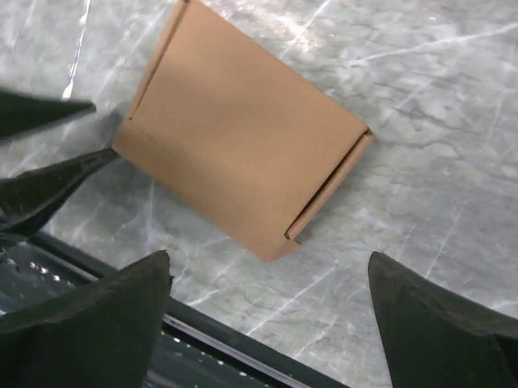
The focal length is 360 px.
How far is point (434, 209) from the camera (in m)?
0.23
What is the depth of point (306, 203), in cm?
21.9
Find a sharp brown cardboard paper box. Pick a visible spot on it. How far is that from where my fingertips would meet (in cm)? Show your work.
Where the fingertips would meet: at (268, 260), depth ≈ 14.9 cm
Sharp brown cardboard paper box: at (224, 124), depth ≈ 21.5 cm
Ahead = object depth - fingertip depth = 21.5 - 14.9 = 6.6 cm
Right of the fingertips ≈ -2.9 cm
Down from the fingertips ≈ -7.3 cm
Straight-line distance = √(ahead² + right² + down²) = √(6.6² + (-2.9)² + (-7.3)²) = 10.3 cm
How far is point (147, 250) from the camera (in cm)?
28.2
